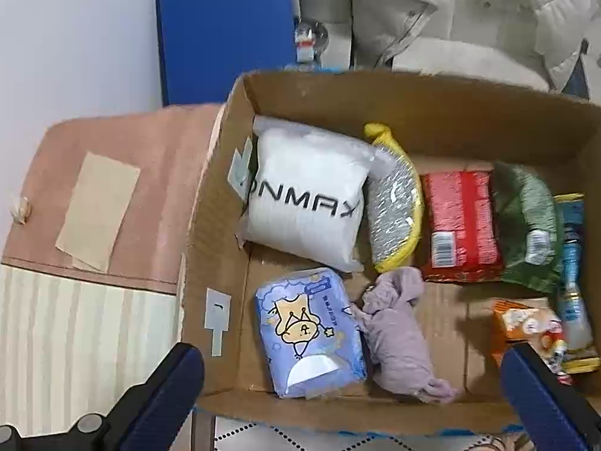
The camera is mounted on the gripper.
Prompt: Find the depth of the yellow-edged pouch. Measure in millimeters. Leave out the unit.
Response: 298

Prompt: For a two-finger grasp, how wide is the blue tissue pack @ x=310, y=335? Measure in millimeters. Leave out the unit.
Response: 76

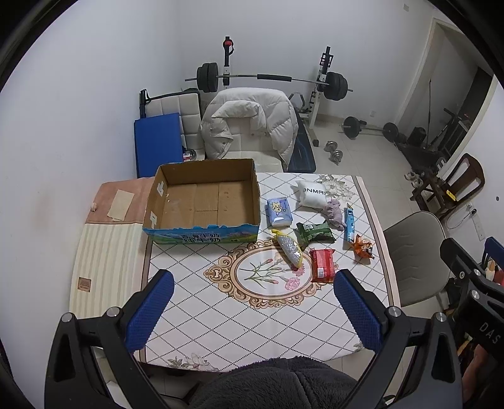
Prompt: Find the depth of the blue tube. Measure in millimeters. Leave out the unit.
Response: 605

